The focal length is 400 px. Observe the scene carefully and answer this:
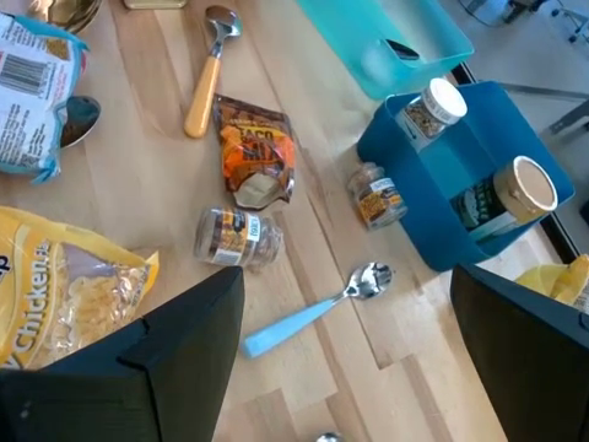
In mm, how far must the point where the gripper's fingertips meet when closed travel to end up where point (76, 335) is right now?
172

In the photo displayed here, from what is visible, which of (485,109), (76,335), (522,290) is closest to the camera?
(522,290)

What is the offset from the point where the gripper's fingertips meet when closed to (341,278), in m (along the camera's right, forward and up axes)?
(0.025, 0.245, -0.033)

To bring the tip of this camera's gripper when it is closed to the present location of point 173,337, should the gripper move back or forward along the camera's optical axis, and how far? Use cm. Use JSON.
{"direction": "back", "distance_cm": 3.9}

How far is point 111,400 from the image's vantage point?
2.01 inches

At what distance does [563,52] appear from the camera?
140.11 inches

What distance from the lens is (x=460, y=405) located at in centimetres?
34.6

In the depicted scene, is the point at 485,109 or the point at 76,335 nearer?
the point at 76,335

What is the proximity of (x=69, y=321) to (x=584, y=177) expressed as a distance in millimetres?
3210

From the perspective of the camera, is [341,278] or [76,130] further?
[341,278]

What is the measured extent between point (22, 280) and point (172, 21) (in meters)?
0.299

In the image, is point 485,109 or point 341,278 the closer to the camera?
point 341,278

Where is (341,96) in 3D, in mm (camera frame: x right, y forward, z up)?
(56, 469, 147)

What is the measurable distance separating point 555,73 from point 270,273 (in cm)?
393.3

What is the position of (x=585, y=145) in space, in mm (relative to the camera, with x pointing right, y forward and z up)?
(2207, 2858, 571)

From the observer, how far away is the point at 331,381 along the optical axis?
30.6cm

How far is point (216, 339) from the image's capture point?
0.281 feet

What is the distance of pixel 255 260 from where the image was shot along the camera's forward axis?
29.6 centimetres

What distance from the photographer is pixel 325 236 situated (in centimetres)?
36.6

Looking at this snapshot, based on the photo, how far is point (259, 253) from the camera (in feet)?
0.961

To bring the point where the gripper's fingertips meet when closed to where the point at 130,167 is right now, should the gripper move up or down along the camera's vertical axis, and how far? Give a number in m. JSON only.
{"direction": "up", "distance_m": 0.059}

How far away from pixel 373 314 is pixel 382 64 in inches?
11.22

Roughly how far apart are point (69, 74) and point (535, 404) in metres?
0.315

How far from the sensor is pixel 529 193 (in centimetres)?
34.1

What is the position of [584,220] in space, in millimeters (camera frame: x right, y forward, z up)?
(1837, 2395, 4)

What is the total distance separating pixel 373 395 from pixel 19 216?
0.273 meters

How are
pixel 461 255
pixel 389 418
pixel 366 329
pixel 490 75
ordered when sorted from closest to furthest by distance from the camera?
pixel 389 418, pixel 366 329, pixel 461 255, pixel 490 75
